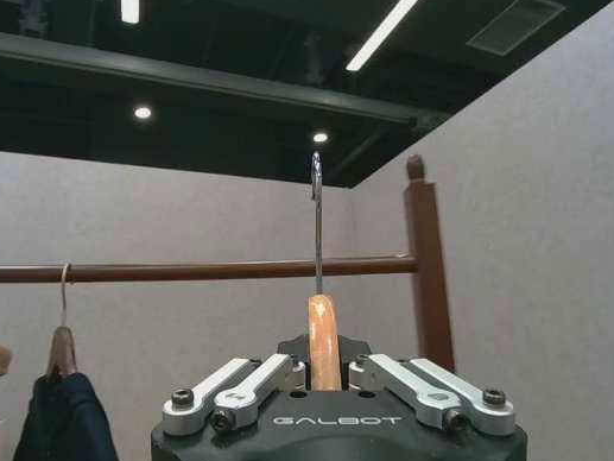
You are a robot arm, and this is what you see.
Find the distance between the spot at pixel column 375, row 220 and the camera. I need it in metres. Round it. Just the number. 1.61
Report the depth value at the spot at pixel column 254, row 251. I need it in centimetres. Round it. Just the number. 192
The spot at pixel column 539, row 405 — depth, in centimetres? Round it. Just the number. 104
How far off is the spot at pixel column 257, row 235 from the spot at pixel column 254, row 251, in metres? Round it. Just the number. 0.08
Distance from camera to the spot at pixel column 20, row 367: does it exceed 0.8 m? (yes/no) yes
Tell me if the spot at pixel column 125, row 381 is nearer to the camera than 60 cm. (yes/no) no
